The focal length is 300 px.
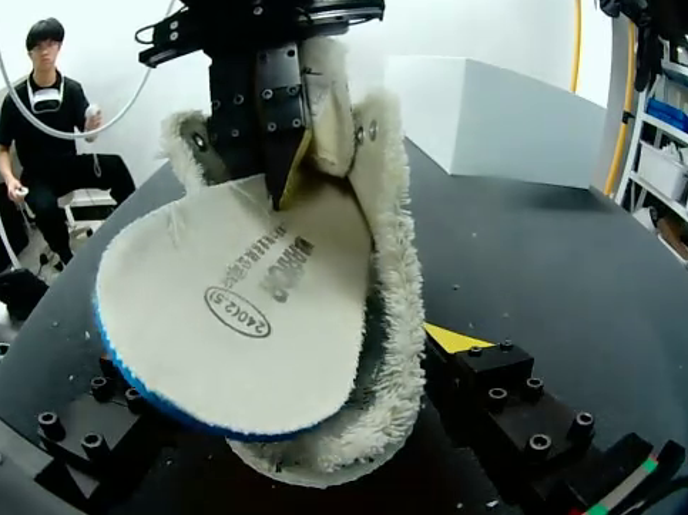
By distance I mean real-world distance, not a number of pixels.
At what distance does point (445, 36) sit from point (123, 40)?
1702 millimetres

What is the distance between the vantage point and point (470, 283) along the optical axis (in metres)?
0.180

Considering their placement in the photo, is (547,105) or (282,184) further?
(547,105)

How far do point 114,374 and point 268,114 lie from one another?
120 millimetres

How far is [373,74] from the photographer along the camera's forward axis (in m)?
1.286

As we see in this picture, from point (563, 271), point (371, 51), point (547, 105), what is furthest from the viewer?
point (371, 51)

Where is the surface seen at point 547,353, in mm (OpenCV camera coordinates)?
(113, 56, 133)

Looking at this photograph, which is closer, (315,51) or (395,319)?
(395,319)

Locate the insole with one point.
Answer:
[234, 315]

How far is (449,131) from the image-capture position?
32.6cm

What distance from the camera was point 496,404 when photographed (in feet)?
0.201

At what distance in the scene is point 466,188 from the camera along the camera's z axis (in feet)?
1.011

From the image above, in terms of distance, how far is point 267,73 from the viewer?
119 millimetres

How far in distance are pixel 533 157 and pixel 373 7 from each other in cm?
32.8

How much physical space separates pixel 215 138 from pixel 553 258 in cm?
25.9

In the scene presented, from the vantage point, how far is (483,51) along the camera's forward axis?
3.936 feet

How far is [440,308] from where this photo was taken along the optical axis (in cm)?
16.2

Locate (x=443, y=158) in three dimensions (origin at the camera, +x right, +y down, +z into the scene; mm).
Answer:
(128, -122, 351)
